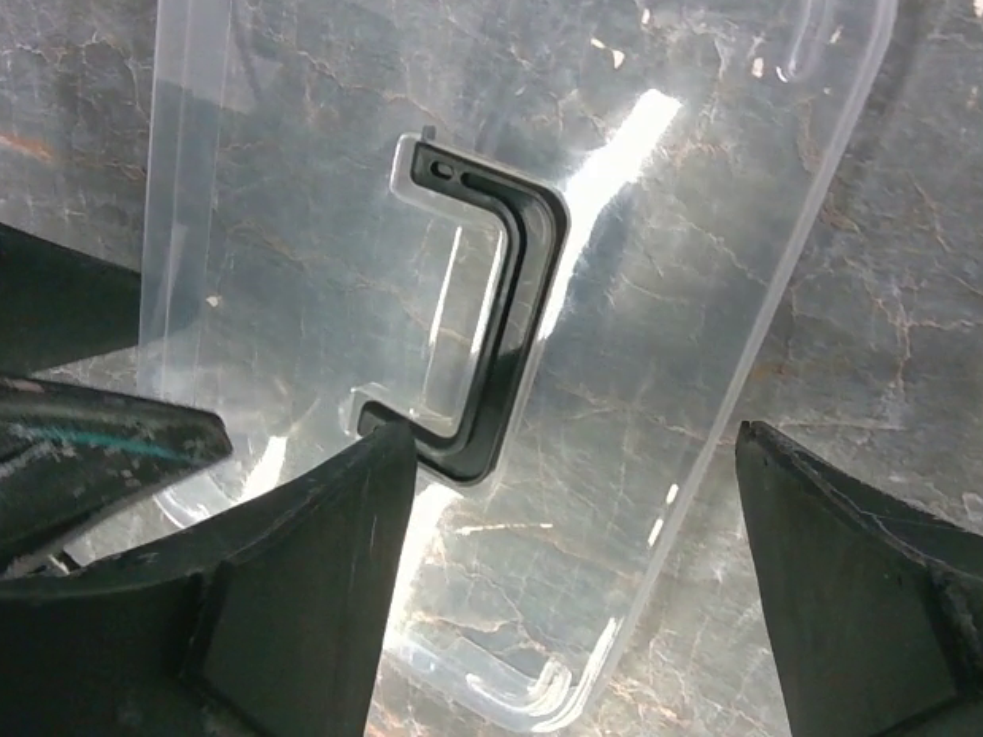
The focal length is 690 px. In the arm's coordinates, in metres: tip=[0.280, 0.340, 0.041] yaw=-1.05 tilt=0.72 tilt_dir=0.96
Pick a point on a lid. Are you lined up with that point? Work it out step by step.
Lid: pixel (628, 108)
Going straight down, the gripper lands at: (617, 395)
Gap right in the image ≈ 0.002 m
Gap up in the image ≈ 0.070 m
Image right, in the arm's axes = (cos(yaw), sin(yaw)) = (cos(-1.05), sin(-1.05)) = (0.498, -0.867)
Image up, in the arm's axes = (-sin(yaw), cos(yaw)) = (0.867, 0.498)
Move = gap right · image right + gap up · image up = 0.002 · (0.498, -0.867) + 0.070 · (0.867, 0.498) = (0.062, 0.033) m
Goal = tip + move = (0.280, 0.340) + (0.062, 0.033) = (0.342, 0.373) m
Distance to move = √(0.062² + 0.033²) = 0.070 m
Lined up (within 0.02 m)? 0.070 ≥ 0.02, so no
